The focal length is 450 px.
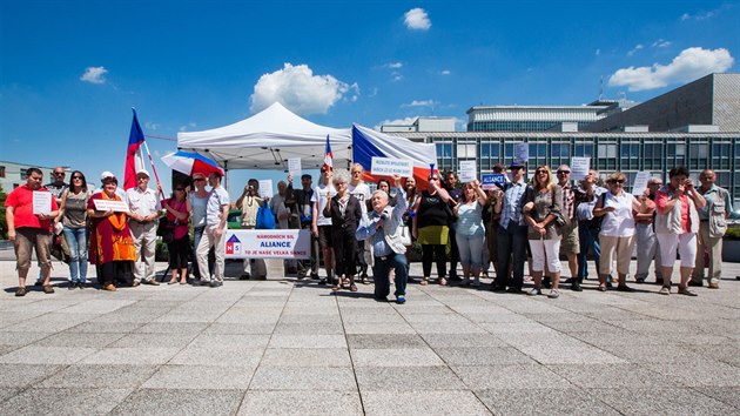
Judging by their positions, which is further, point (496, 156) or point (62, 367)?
point (496, 156)

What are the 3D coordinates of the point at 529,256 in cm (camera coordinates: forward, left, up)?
(772, -271, -83)

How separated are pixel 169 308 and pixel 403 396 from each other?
13.4 feet

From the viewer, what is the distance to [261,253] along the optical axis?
29.0 ft

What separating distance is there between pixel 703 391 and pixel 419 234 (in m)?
5.25

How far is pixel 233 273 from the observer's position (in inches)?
401

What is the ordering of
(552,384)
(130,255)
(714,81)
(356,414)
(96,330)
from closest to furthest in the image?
(356,414)
(552,384)
(96,330)
(130,255)
(714,81)

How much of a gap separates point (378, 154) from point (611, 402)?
6.96 m

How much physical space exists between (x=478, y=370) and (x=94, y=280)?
8.08 m

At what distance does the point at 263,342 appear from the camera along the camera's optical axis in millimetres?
4137

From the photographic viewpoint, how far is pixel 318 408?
8.77 ft

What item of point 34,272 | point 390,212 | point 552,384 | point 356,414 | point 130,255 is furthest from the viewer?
point 34,272

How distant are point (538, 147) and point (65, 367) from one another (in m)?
55.4

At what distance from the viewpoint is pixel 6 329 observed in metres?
4.60

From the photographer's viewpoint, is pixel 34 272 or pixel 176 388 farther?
pixel 34 272

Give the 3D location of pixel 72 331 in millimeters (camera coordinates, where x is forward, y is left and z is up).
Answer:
(4516, 2967, -1235)

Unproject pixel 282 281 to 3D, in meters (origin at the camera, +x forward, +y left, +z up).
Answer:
(8.73, 1.69, -1.41)

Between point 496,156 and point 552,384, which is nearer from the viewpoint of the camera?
point 552,384

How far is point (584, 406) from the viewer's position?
8.89ft

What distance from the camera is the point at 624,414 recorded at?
8.52 feet

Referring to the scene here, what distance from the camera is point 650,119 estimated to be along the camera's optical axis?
6116 cm

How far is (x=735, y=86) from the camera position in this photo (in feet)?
174

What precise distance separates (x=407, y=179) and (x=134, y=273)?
5.08 m
